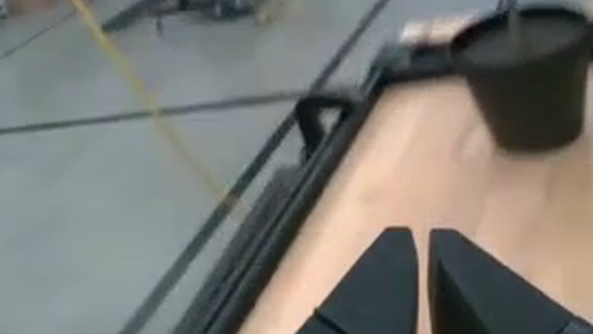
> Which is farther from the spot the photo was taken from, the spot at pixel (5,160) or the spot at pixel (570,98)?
spot at pixel (5,160)
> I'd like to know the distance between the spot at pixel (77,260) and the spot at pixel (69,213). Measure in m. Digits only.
0.40
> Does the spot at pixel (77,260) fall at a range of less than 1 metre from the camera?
No.
